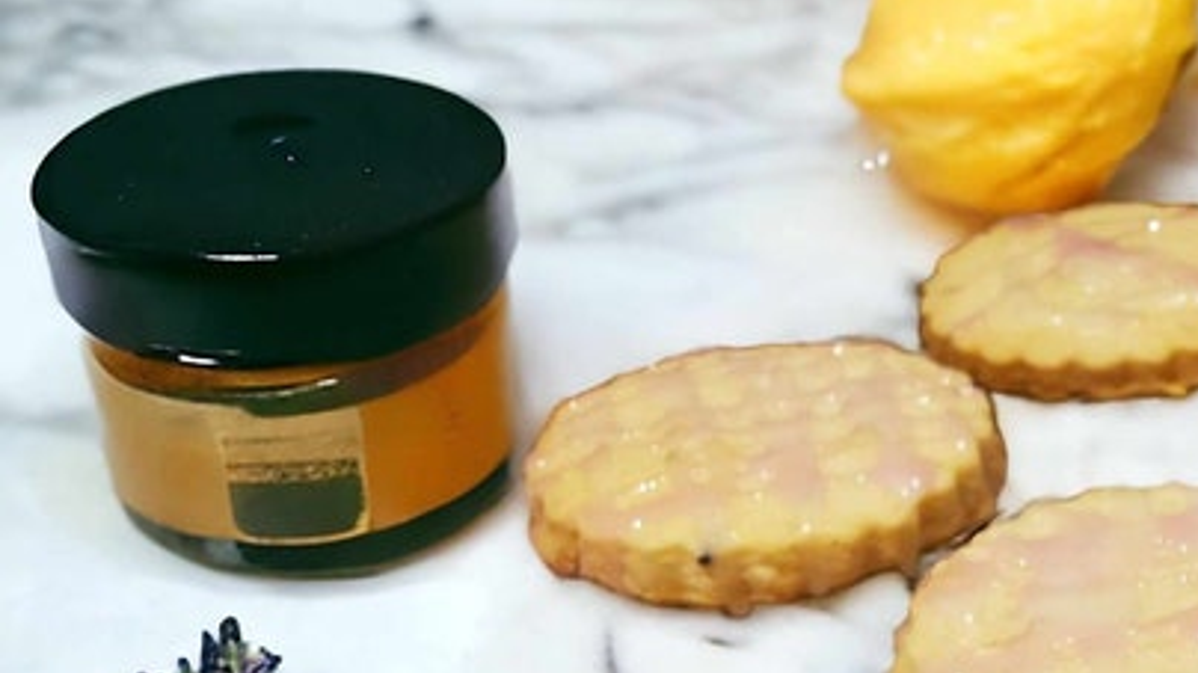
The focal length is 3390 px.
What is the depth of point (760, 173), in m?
0.514
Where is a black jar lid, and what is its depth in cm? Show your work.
Pixel: (280, 214)
Endpoints: (42, 232), (511, 203)
Apparent span = sqrt((511 - 42)^2 + (232 - 203)^2) = 470 px
Real span: about 5.5 cm
Depth = focal length * real span / apparent span = 3390 * 5.5 / 470 = 39.7 cm
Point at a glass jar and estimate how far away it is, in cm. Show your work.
Pixel: (289, 309)
Endpoints: (212, 78), (372, 564)
Apparent span = sqrt((372 - 212)^2 + (564 - 78)^2) = 512 px
Real span: about 6.1 cm
Depth = focal length * real span / apparent span = 3390 * 6.1 / 512 = 40.4 cm
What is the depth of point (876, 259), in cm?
49.2
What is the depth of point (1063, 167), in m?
0.481
